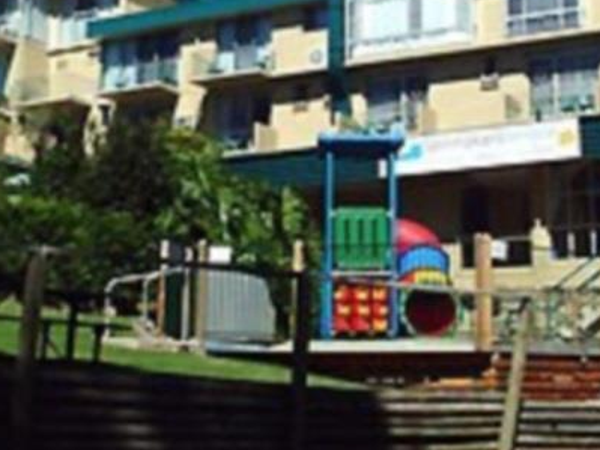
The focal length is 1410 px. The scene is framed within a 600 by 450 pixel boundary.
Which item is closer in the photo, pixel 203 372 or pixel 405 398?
pixel 405 398

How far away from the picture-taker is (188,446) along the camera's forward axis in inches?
371

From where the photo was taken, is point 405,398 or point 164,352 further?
point 164,352

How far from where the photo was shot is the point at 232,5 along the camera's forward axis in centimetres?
5000

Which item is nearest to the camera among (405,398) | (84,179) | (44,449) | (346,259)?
(44,449)

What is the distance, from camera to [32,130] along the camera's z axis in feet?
163

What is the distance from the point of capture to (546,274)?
40.2 metres

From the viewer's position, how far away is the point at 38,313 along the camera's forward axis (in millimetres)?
8524

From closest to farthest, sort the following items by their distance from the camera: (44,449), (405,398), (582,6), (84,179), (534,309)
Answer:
(44,449)
(405,398)
(534,309)
(84,179)
(582,6)

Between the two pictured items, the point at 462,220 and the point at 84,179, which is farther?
the point at 462,220

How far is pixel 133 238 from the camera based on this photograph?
2928cm

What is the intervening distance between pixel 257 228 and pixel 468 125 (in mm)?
11792

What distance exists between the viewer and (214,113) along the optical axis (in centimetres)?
5111

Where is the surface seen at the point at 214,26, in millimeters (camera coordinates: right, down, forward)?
(-3130, -7247, 51334)

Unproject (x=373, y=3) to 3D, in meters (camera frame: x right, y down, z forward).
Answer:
(2.48, -7.43, 47.33)

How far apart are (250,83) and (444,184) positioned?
9.56m

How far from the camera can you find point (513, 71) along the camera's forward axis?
4431 cm

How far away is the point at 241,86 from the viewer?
50.1 meters

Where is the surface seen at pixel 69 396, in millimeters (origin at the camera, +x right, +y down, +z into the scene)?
(-1425, 1059, 8808)

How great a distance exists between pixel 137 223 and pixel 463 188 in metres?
14.2

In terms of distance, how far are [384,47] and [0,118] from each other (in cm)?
1343

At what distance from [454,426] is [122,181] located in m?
23.2

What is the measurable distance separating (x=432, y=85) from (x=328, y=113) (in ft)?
12.9
